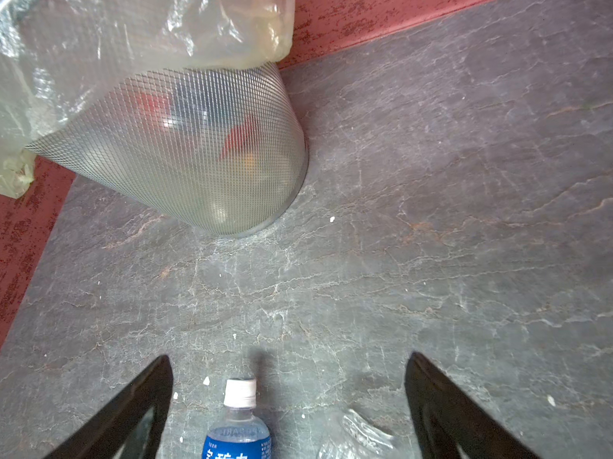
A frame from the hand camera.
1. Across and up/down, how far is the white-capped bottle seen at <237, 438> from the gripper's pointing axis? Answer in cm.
left: 4.0 cm, then down: 17.1 cm
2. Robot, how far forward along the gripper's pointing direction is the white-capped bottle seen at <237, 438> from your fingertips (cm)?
6.0 cm
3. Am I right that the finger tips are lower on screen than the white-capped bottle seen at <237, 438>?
no
